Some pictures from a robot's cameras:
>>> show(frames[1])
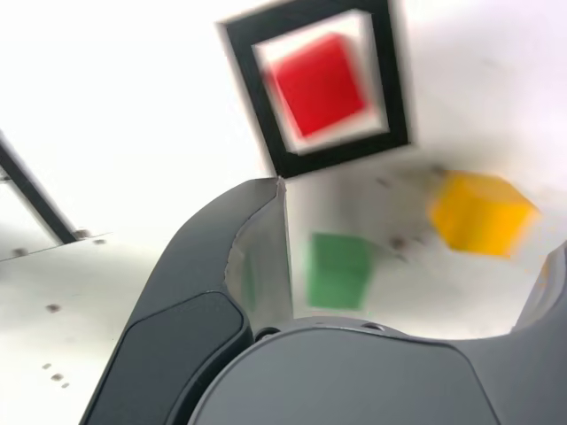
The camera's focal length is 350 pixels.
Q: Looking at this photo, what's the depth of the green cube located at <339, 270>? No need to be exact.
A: 0.25 meters
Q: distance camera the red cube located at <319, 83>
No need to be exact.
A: 0.17 meters
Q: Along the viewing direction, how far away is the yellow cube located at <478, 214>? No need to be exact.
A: 0.21 meters
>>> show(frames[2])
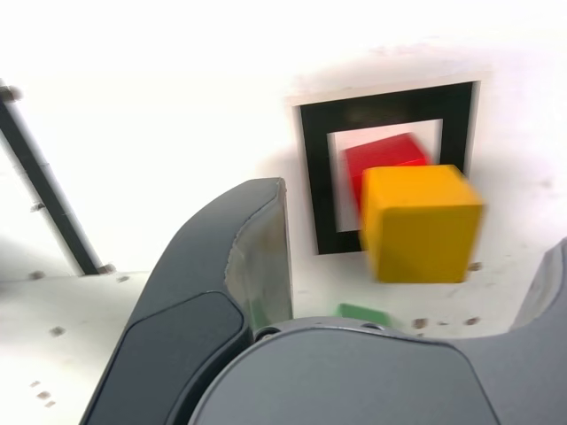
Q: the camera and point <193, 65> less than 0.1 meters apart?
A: nope
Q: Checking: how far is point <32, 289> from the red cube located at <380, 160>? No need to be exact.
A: 0.30 meters
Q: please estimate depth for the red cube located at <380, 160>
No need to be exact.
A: 0.18 meters
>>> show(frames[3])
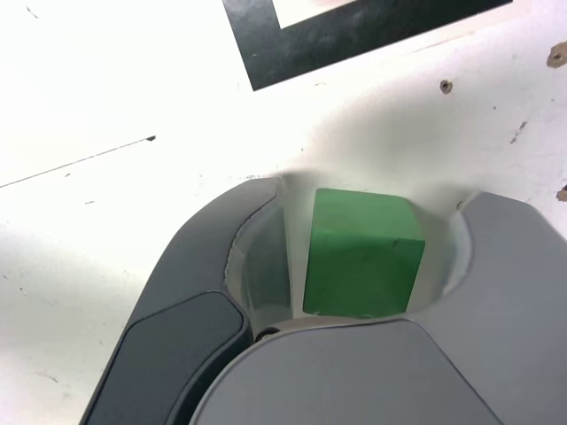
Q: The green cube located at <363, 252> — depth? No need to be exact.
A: 0.12 meters
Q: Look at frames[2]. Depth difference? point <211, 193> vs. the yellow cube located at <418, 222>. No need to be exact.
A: 0.10 meters
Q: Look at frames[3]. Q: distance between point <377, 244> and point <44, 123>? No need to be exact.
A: 0.16 meters
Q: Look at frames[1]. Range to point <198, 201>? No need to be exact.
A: 0.26 meters
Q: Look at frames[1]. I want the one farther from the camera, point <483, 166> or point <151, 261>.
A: point <151, 261>
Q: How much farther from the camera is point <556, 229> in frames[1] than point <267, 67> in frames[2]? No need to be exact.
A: 0.07 meters
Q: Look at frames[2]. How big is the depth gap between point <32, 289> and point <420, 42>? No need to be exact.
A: 0.11 meters
